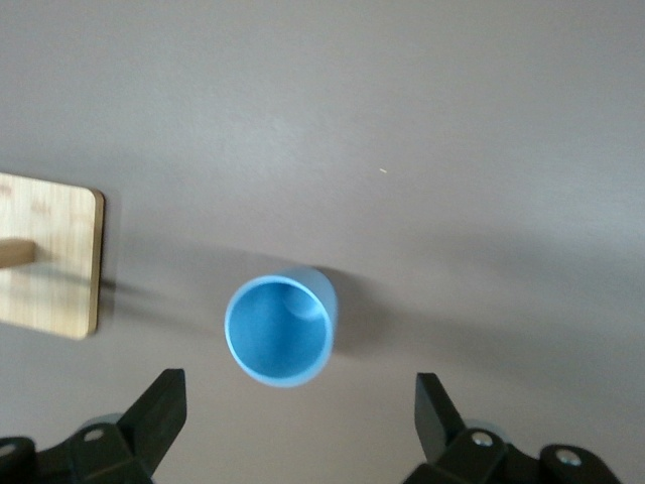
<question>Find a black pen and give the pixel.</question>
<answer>black pen not found</answer>
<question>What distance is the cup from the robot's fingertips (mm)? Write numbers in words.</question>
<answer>one hundred eighty-nine millimetres</answer>
